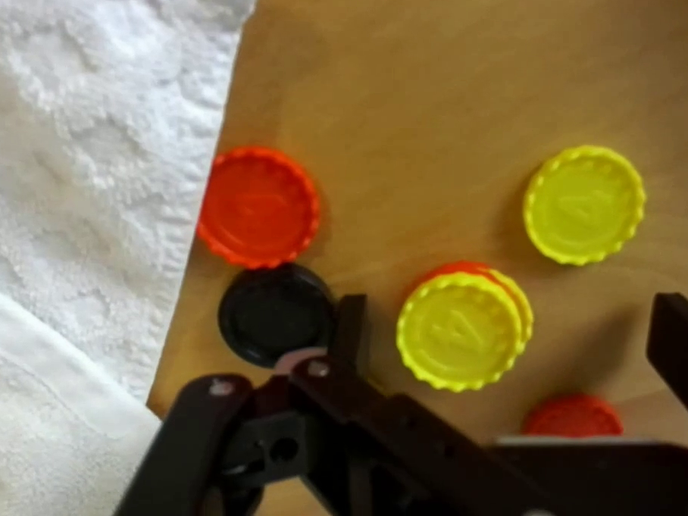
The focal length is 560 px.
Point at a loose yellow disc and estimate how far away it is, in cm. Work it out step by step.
Pixel: (583, 206)
Edges: (538, 250), (628, 160)
Span in pixels = √((628 − 538)² + (250 − 160)²) = 127 px
Real span ≈ 3.2 cm
Distance from the camera = focal length × real span / span in pixels = 560 × 3.2 / 127 = 14.1 cm
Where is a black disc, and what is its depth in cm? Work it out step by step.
Pixel: (277, 315)
Edges: (220, 333), (330, 291)
Span in pixels = √((330 − 220)² + (333 − 291)²) = 118 px
Real span ≈ 3.2 cm
Distance from the camera = focal length × real span / span in pixels = 560 × 3.2 / 118 = 15.2 cm
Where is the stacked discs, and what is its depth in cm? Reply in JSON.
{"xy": [459, 333], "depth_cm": 14.6}
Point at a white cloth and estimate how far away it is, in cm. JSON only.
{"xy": [71, 160], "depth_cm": 11.7}
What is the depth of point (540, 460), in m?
0.092
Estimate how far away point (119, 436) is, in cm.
16.1
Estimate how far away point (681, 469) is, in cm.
8.9
